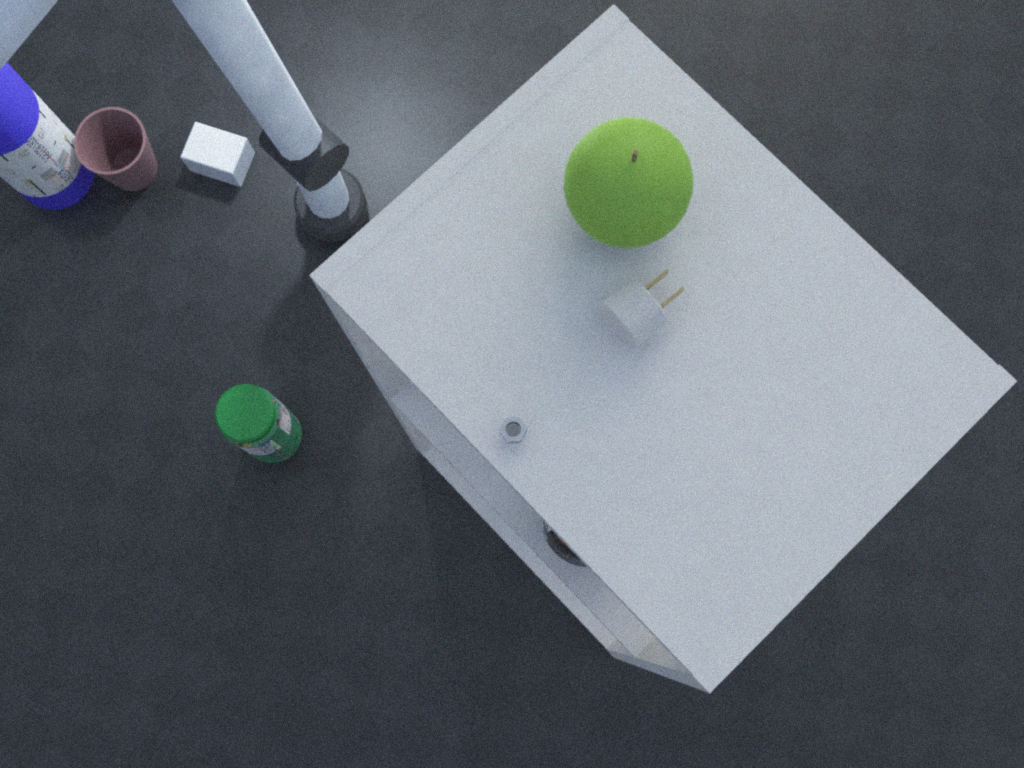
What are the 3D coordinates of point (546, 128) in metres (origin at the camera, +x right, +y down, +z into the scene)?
(0.019, -0.143, 0.653)

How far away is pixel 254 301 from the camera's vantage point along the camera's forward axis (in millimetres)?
1302

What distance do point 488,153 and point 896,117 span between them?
0.844 meters

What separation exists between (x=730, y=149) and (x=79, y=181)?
2.945 ft

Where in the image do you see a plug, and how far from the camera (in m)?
(636, 311), 0.605 m

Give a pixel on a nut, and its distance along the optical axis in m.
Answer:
(519,424), 0.612 m

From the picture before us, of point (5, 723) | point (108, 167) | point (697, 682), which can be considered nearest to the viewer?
point (697, 682)

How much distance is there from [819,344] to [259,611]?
79.0 centimetres

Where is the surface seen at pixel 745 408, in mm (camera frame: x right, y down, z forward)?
(124, 13, 619)

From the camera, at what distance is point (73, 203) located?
1.326 m

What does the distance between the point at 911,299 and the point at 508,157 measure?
0.767 ft

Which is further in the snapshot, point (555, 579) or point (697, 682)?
point (555, 579)

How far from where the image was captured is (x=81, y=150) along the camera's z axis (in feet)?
4.152

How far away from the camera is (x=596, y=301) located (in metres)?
0.632

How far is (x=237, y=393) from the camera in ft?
3.728

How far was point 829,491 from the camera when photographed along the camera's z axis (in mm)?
610

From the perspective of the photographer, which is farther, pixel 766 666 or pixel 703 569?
pixel 766 666

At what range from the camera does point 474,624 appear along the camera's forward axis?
122.8 centimetres

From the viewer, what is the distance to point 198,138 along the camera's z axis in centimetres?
129.7
